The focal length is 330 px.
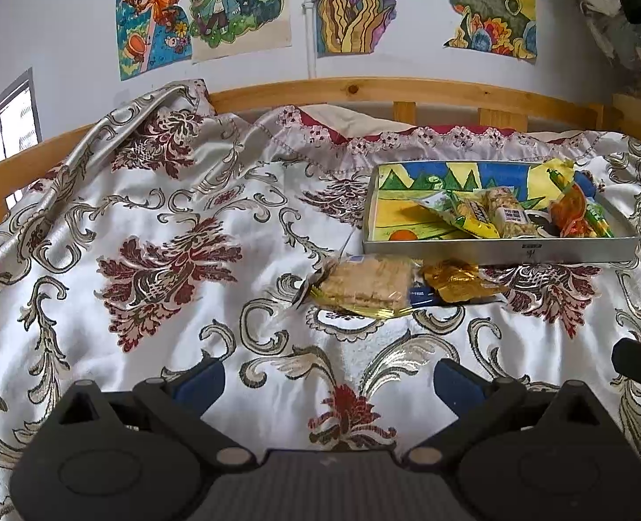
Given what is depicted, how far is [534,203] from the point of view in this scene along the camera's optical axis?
407 mm

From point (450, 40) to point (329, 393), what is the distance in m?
0.742

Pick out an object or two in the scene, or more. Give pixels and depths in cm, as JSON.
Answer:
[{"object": "satin bedspread", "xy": [172, 223], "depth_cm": 39.5}]

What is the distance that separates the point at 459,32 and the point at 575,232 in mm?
542

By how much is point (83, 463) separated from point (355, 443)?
0.159m

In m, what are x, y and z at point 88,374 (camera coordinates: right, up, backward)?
(-0.168, -0.078, -0.181)

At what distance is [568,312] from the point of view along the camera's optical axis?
22.3 cm

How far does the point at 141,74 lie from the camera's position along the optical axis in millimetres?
680

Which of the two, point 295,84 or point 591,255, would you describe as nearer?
point 591,255

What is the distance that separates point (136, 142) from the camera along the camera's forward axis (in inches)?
17.56

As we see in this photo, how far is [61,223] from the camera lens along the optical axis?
0.889ft

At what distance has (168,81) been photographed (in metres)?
0.689

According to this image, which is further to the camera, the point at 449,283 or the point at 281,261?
the point at 281,261

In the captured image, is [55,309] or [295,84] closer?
[55,309]

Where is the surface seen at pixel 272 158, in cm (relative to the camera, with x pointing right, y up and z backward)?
(-8.5, 18.2, -55.9)

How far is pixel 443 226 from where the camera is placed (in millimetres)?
393

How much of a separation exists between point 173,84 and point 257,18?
0.271 m

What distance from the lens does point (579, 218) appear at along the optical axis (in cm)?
27.8
